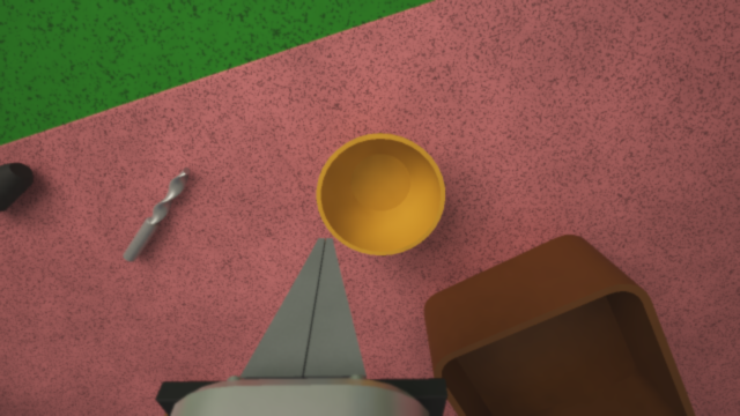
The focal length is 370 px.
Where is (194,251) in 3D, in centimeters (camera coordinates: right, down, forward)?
(-14.6, 3.6, 30.6)

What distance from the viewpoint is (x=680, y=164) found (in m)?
0.266

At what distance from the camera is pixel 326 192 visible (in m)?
0.255

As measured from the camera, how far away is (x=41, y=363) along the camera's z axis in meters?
0.356

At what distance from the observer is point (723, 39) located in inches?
9.29

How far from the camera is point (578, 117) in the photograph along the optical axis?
256 mm

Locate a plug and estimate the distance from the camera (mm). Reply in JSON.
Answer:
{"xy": [14, 183], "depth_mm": 269}

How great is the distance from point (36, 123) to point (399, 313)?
1.226 m

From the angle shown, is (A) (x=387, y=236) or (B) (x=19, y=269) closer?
(A) (x=387, y=236)

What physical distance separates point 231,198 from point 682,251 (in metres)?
0.359

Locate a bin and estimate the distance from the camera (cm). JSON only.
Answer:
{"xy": [557, 353], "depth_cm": 32.7}

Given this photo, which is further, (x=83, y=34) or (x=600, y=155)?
(x=83, y=34)

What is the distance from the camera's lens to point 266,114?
0.263 meters

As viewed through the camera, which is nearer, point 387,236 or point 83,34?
point 387,236

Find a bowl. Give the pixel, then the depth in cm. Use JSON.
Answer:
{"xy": [380, 194], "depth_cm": 27.8}

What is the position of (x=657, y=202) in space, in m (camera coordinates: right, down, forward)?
(0.217, -0.004, 0.277)

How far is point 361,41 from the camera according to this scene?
243 mm

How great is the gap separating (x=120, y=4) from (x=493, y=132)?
3.452 ft

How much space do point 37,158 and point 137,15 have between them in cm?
83.6

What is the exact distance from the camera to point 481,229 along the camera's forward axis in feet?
0.950
